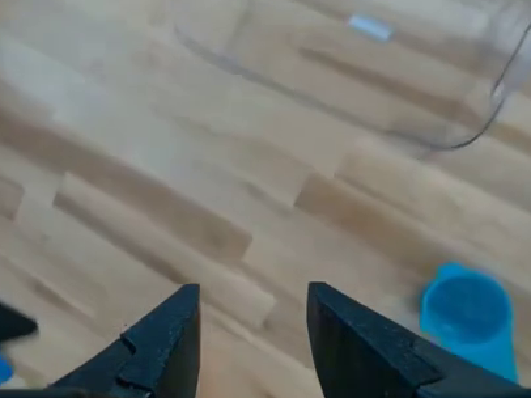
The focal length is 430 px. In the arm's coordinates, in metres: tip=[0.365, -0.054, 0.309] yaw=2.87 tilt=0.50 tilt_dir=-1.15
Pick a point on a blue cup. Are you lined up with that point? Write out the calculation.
Blue cup: pixel (467, 305)
Going straight down, the gripper lands at: (338, 252)
Error right in the image ≈ 0.107 m
Error up in the image ≈ -0.044 m
Image right, in the arm's axes = (cos(yaw), sin(yaw)) = (cos(2.87), sin(2.87)) = (-0.963, 0.268)
Image up, in the arm's axes = (-sin(yaw), cos(yaw)) = (-0.268, -0.963)
Move = error right × image right + error up × image up = 0.107 × (-0.963, 0.268) + (-0.044) × (-0.268, -0.963) = (-0.091, 0.071) m
New position = tip + move = (0.365, -0.054) + (-0.091, 0.071) = (0.274, 0.017) m
Length of the move = √((-0.091)² + 0.071²) = 0.115 m
Lined up (within 0.02 m)? 0.115 ≥ 0.02, so no
